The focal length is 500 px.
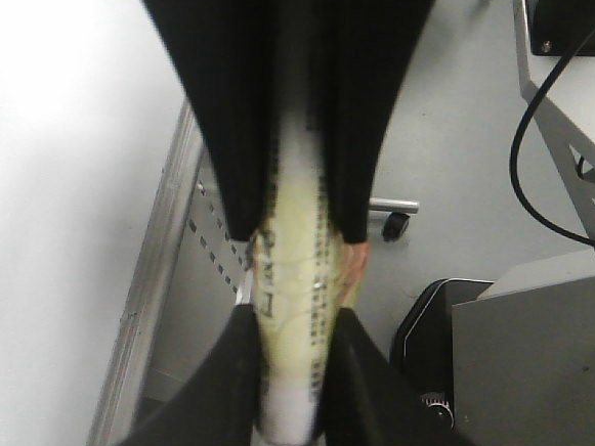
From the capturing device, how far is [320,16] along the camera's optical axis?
7.5 cm

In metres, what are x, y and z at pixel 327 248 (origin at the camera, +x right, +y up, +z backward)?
(0.005, -0.005, -0.092)

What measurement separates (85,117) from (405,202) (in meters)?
1.00

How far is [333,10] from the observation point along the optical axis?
75 mm

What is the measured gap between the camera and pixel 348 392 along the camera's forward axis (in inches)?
3.31

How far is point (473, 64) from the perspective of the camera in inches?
54.83

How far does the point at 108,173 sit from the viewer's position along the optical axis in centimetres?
23.6

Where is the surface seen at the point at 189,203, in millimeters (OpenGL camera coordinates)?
(-57, 11, -269)

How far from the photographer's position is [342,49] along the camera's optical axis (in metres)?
0.07

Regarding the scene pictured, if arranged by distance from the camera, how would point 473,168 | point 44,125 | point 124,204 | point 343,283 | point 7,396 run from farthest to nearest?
point 473,168
point 124,204
point 44,125
point 7,396
point 343,283

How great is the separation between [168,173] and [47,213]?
6.9cm

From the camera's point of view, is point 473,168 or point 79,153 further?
point 473,168

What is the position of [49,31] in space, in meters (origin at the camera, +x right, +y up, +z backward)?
(-0.112, 0.087, -0.226)

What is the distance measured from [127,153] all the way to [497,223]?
1.10 meters

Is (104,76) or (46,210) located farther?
(104,76)

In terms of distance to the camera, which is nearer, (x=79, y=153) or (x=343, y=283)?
(x=343, y=283)

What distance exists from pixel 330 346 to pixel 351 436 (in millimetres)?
23

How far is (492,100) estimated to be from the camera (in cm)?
134.1

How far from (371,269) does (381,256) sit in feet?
0.14

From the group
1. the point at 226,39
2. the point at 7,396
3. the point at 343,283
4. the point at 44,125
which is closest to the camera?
the point at 226,39

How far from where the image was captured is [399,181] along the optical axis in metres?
1.26

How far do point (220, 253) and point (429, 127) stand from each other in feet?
3.01

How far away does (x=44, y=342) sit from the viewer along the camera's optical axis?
0.21 metres
